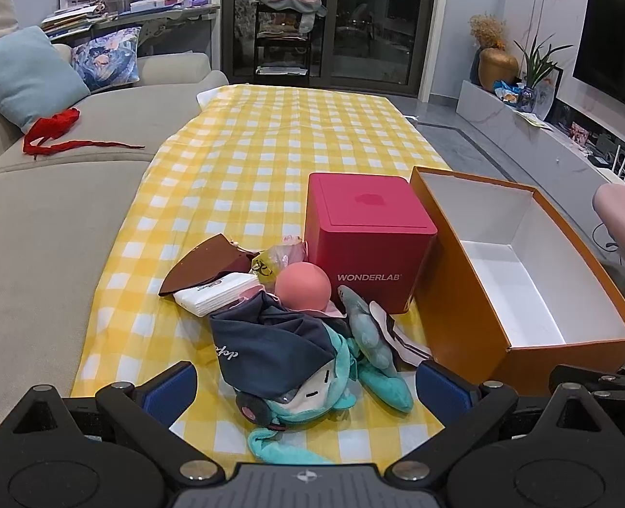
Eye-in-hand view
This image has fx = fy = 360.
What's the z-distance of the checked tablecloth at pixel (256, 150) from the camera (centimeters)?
Around 71.0 cm

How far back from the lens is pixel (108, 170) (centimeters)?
Around 64.2 cm

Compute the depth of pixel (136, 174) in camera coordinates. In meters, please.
Around 0.632 m

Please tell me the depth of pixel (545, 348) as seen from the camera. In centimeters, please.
Around 23.0 cm

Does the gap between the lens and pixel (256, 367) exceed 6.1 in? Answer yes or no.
Yes

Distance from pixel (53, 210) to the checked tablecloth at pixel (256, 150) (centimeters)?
Around 41.3 cm

